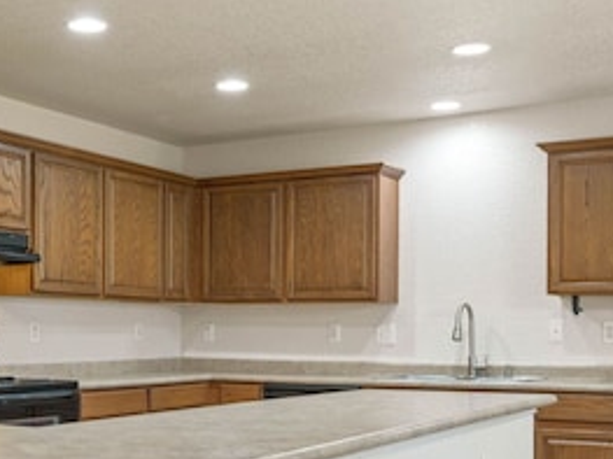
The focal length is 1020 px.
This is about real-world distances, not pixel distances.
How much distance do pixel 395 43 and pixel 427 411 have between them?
2015mm

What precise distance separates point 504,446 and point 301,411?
1.09m

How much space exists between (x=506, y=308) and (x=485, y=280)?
0.65ft

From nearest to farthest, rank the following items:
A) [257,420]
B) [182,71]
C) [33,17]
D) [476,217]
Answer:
[257,420] < [33,17] < [182,71] < [476,217]

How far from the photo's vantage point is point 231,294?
250 inches

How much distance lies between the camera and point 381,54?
4705 mm

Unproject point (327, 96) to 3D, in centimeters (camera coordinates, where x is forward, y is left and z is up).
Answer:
(550, -10, 69)

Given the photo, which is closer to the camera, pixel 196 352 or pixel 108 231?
pixel 108 231

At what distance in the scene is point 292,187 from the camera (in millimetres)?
6228

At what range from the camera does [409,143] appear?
20.4 feet

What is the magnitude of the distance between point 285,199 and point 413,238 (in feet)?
2.61

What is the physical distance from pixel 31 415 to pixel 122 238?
162cm

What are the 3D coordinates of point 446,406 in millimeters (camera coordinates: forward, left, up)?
(3212, -429, -551)

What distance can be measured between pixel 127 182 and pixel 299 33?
1.92 m

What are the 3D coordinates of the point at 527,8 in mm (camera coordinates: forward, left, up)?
(4108, -822, 827)

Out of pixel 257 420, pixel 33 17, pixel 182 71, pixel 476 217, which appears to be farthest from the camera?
pixel 476 217

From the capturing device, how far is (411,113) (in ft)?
19.5

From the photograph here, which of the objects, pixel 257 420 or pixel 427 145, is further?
pixel 427 145

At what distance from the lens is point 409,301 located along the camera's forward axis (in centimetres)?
614

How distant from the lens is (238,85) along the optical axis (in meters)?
5.21

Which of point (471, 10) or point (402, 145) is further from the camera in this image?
point (402, 145)

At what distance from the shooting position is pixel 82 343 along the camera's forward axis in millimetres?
5867

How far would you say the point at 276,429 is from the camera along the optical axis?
2.30m
